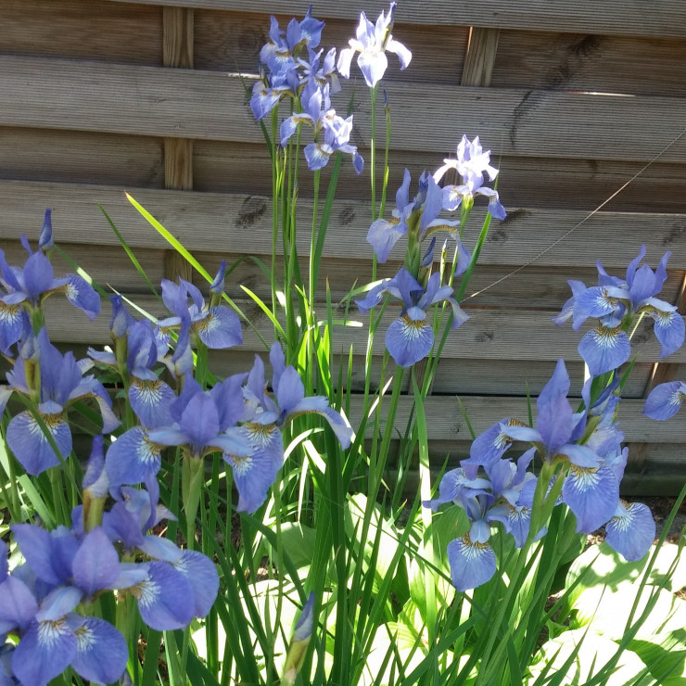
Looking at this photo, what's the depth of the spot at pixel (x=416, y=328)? around 84.5 centimeters
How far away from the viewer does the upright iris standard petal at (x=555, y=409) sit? around 68.6 centimeters
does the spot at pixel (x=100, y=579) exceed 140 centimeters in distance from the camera no
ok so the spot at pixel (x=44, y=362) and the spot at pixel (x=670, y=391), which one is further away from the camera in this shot the spot at pixel (x=670, y=391)
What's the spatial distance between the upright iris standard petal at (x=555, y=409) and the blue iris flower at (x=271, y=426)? around 20.4 centimeters
